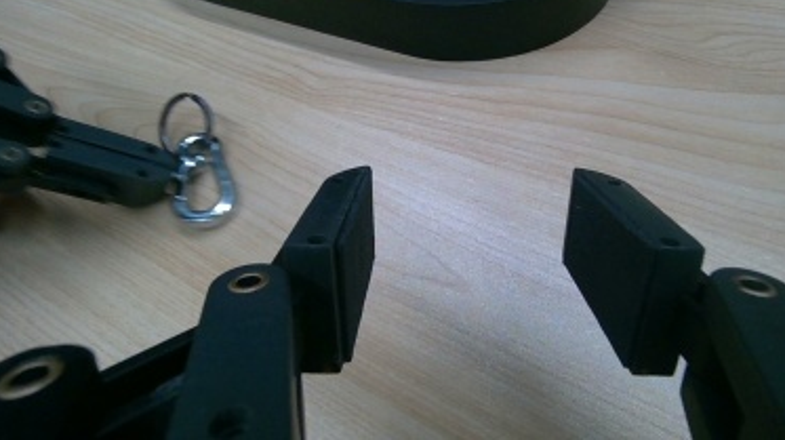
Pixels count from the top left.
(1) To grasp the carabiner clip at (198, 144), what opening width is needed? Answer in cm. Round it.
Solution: 2 centimetres
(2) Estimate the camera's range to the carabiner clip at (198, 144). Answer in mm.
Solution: 199 millimetres
